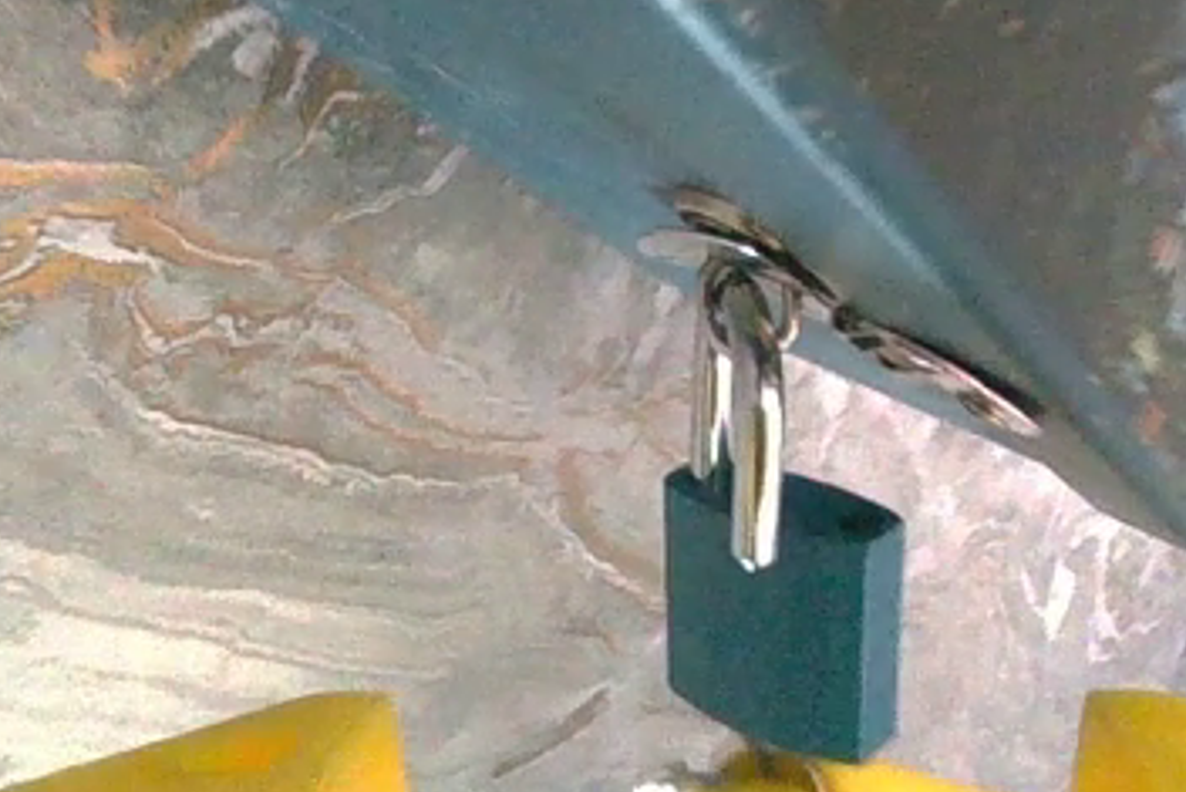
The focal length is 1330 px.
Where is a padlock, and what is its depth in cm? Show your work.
Position in the image: (779, 561)
Endpoints: (665, 513), (894, 513)
Apparent size = 894 - 665 = 229 px
Actual size: about 2.2 cm
Distance from the camera = focal length * actual size / apparent size = 1330 * 2.2 / 229 = 12.8 cm
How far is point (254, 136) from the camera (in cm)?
12.2
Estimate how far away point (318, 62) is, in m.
0.125
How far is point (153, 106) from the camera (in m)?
0.113
